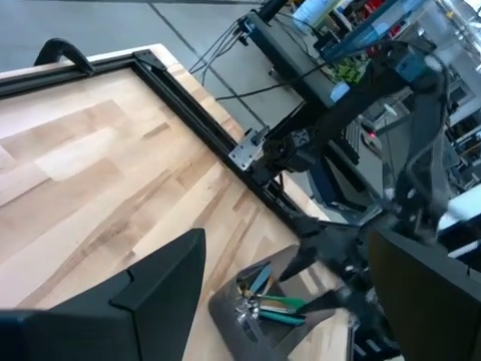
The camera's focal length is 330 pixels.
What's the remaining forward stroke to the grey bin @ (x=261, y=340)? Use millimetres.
239 mm
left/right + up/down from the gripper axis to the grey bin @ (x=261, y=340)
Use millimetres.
left by 8 mm; down by 289 mm
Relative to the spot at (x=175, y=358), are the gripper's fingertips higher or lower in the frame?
higher
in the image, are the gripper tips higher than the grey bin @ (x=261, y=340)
yes
